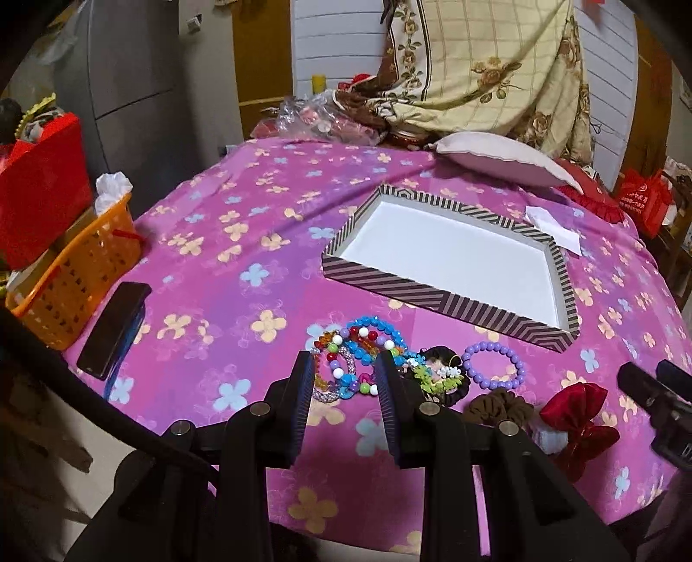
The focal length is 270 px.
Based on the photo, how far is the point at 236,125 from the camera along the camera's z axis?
127.4cm

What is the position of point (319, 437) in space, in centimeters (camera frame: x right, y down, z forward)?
(-2.3, 12.6, 20.2)

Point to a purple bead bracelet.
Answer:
(493, 365)

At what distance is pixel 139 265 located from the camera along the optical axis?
13.82 inches

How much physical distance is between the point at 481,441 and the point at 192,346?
0.959 ft

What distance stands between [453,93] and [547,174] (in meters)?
0.56

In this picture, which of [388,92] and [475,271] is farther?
[388,92]

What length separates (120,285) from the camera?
310 mm

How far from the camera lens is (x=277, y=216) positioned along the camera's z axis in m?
0.42

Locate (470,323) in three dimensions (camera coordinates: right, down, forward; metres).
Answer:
(0.144, 0.038, 0.283)

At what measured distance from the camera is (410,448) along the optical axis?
0.07 m

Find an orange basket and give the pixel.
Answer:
(74, 268)

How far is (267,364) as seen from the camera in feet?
0.82

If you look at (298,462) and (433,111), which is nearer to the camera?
(298,462)

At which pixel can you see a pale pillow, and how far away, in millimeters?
(498, 160), 501 millimeters

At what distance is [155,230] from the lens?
441 mm

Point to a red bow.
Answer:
(580,411)

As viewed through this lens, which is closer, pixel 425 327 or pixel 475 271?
pixel 425 327

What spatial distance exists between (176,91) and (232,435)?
1.52 m

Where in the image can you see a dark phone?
(115, 329)

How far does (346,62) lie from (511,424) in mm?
1375

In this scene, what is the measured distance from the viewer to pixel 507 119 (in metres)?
0.68
